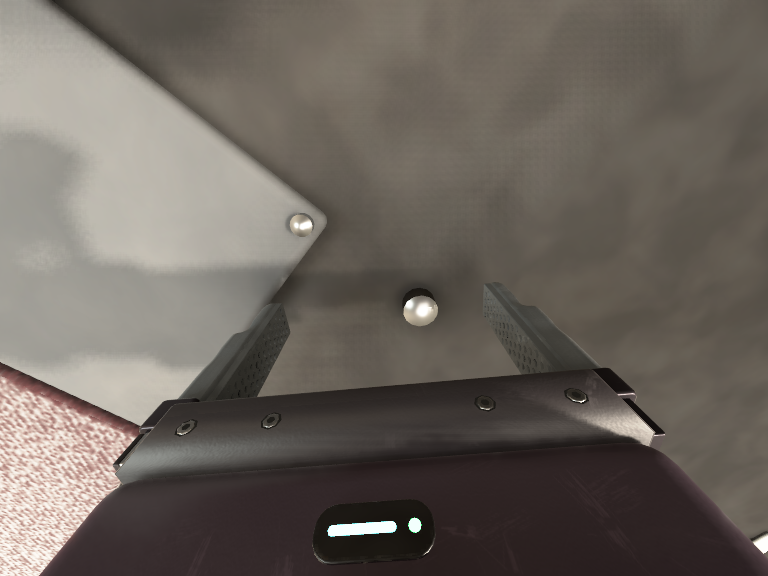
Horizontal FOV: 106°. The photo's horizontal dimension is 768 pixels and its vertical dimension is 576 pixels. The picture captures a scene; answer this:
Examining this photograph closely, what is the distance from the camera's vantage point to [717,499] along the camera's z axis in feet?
0.931

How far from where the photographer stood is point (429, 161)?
0.159 meters

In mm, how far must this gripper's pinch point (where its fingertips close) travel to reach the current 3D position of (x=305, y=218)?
64

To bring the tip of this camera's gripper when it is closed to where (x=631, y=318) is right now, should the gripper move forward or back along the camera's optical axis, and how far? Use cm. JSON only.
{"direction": "forward", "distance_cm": 3.7}

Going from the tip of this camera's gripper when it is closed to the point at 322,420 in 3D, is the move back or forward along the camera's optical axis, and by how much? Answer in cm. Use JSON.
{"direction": "back", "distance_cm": 9.6}

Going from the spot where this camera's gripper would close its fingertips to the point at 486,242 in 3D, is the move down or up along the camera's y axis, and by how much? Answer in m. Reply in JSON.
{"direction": "up", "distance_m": 0.040}

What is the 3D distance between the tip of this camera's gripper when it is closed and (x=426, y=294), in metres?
0.033

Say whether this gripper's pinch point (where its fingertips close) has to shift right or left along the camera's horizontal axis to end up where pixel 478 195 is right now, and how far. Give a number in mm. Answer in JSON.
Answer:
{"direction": "right", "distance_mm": 54}

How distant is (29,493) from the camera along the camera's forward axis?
9.93 inches

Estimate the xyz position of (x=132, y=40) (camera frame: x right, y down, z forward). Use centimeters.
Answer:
(-11.9, -11.7, 13.6)

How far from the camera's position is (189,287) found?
17.3 cm

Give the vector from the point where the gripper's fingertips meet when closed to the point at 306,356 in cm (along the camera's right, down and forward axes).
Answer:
(-5.6, 3.8, 4.7)

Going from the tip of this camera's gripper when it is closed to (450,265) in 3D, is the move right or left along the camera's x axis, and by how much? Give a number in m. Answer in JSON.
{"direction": "right", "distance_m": 0.042}

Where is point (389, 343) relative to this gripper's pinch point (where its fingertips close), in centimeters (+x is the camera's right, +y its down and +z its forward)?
(0.4, 2.8, 4.3)

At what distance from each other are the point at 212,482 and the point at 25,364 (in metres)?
0.250

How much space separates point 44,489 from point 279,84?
0.382m

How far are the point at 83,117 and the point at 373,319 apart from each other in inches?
7.10

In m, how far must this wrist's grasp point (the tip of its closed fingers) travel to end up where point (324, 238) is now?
0.056

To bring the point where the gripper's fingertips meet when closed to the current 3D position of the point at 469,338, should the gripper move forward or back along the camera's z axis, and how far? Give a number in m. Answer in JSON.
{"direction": "forward", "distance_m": 0.042}

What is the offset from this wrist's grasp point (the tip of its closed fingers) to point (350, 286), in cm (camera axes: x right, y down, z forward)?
(-2.2, -1.3, 2.5)
